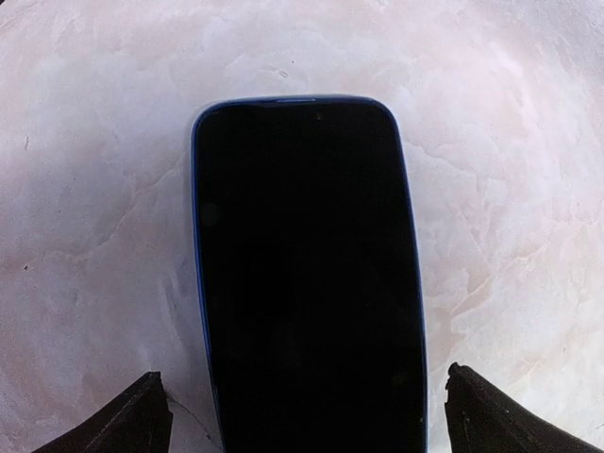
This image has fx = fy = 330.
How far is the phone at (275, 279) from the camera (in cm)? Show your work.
True size ≈ 7.5 cm
Edge pixels: (199, 286), (417, 269)
Apparent size = √((417 - 199)² + (286 - 269)²) = 219 px
Depth = focal length × true size / apparent size = 330 × 7.5 / 219 = 11.3 cm
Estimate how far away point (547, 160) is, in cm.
13.8
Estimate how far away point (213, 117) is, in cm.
10.8
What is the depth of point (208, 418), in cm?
9.7
